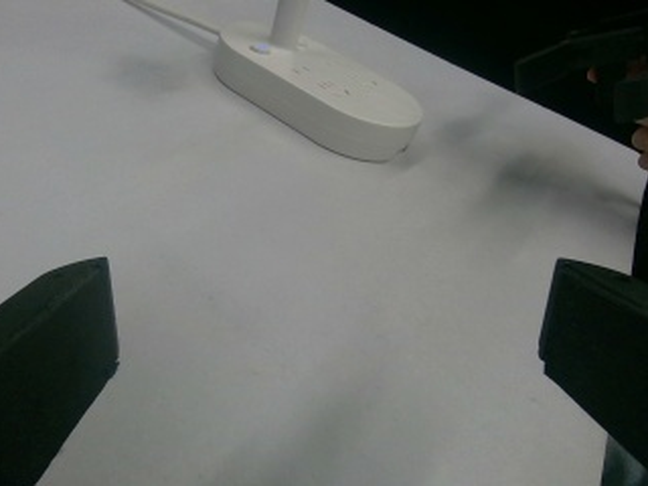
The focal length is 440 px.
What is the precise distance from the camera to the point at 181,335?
168mm

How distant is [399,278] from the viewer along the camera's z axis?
0.236 meters

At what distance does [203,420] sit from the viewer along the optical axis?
147 mm

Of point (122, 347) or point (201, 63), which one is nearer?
point (122, 347)

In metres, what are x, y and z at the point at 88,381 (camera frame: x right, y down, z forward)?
(-0.043, 0.025, 0.076)

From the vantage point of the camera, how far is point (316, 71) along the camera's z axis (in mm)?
330

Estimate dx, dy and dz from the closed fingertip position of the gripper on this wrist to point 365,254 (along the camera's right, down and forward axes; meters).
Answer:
(0.022, -0.002, 0.128)

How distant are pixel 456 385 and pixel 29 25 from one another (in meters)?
0.375

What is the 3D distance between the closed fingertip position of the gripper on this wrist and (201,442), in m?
0.077

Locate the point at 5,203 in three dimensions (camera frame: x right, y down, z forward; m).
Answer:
(-0.144, -0.018, 0.185)

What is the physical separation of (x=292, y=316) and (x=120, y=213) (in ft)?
0.317

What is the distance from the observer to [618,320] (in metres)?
0.069

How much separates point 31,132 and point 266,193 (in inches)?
5.19

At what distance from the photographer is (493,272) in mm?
267

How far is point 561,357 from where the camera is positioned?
78 millimetres

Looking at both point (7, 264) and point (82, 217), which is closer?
point (7, 264)

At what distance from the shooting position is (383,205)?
281 mm

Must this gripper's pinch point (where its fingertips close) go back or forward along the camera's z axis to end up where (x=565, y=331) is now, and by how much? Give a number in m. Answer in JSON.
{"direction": "back", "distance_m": 0.038}

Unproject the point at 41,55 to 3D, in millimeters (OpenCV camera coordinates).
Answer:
(-193, -128, 283)

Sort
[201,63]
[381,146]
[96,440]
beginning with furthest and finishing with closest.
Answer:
[201,63]
[381,146]
[96,440]

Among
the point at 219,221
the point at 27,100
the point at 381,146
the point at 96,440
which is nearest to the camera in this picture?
the point at 96,440

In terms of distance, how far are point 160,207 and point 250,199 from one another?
0.162 feet

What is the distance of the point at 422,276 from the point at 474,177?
0.143 metres

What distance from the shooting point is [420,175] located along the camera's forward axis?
325 millimetres

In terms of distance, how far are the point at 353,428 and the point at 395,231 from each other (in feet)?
0.425

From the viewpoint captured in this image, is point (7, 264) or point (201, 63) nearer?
point (7, 264)

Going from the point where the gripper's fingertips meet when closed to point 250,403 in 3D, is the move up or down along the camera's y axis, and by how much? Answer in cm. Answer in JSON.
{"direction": "down", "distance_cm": 5.1}
